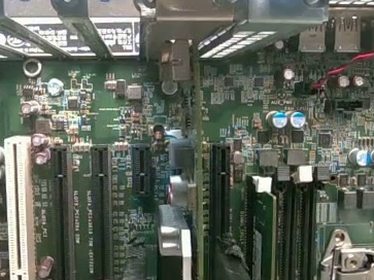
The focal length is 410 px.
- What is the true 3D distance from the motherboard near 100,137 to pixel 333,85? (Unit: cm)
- About 12.4cm.
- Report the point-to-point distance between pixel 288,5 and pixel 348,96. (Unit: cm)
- About 13.2cm.
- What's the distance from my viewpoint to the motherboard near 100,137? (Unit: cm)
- About 20.7cm.
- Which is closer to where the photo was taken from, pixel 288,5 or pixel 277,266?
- Pixel 288,5.
